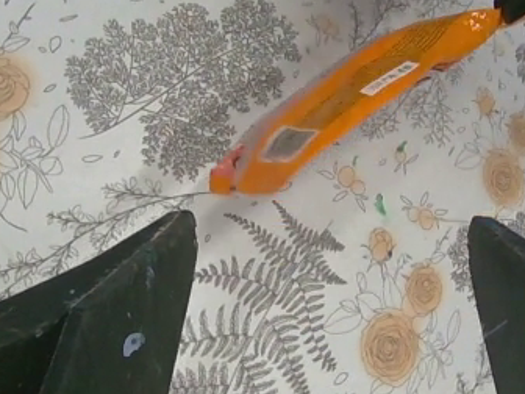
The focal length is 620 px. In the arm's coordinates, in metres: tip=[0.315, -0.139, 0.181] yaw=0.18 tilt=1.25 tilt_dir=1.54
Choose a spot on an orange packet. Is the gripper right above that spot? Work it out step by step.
Orange packet: pixel (377, 72)
Spot straight below the gripper: (151, 288)
Offset right in the picture ~ 0.067 m
Offset up in the picture ~ 0.088 m
Picture right, in the arm's axes = (cos(yaw), sin(yaw)) = (cos(0.18), sin(0.18)) = (0.984, 0.179)
Picture up, in the arm's axes = (-sin(yaw), cos(yaw)) = (-0.179, 0.984)
Move = offset right * picture right + offset up * picture up = 0.067 * (0.984, 0.179) + 0.088 * (-0.179, 0.984) = (0.050, 0.099) m
Target = tip + move = (0.315, -0.139) + (0.050, 0.099) = (0.365, -0.040) m
Length of the move = sqrt(0.050**2 + 0.099**2) = 0.111 m
Lined up (within 0.02 m)? 0.111 >= 0.02, so no
